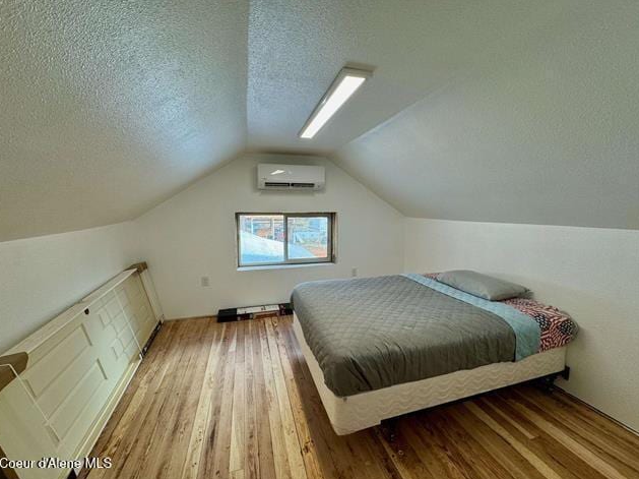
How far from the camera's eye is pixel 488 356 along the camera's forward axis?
1.75 m

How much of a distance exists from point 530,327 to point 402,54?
6.75 feet

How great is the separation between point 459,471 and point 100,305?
114 inches

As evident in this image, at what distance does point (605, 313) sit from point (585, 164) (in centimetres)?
118

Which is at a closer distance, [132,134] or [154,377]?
[132,134]

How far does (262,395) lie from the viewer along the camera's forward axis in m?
2.05

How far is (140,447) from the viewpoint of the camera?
1588 millimetres

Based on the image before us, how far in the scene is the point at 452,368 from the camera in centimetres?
167

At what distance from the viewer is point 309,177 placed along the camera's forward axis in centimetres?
349

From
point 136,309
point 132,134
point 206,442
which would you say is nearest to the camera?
point 132,134

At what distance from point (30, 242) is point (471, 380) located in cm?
304

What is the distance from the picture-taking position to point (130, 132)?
1.31 m

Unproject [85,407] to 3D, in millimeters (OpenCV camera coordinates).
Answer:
(-1547, 1111, 1652)

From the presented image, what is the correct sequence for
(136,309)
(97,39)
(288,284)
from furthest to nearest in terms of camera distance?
(288,284) > (136,309) > (97,39)

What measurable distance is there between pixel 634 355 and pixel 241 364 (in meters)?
3.03

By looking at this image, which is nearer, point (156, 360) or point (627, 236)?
point (627, 236)

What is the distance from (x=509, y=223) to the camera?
2.57m

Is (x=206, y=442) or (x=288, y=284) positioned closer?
(x=206, y=442)

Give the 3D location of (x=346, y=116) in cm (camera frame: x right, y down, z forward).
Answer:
(23, -101, 209)

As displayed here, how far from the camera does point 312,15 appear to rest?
3.33 ft

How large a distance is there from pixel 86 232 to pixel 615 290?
4.19 metres

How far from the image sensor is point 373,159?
2989 millimetres

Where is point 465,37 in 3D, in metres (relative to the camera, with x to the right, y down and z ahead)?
(0.66, -0.91, 1.15)
